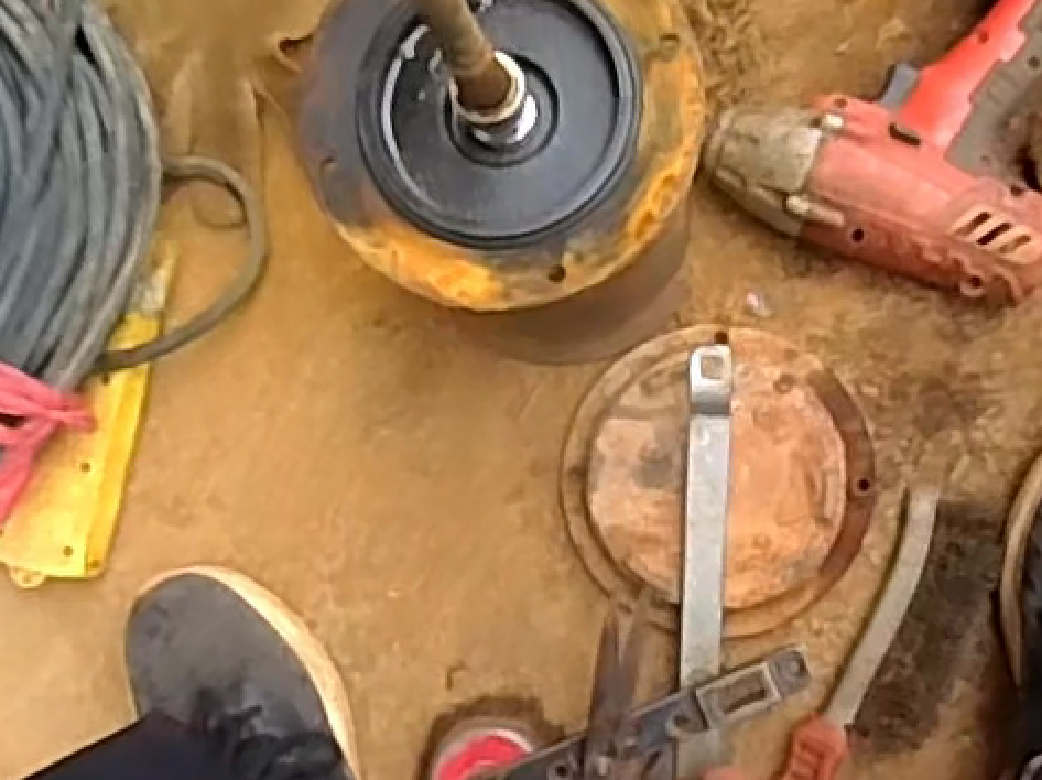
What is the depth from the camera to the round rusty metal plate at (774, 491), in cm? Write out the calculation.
Edges: (559, 483), (876, 483)
Actual size across the line of sight ≈ 15.7 cm
Size in pixels = 876 − 559 = 317 px
Focal length ≈ 1300 px
Depth = focal length × actual size / size in pixels = 1300 × 15.7 / 317 = 64.4 cm
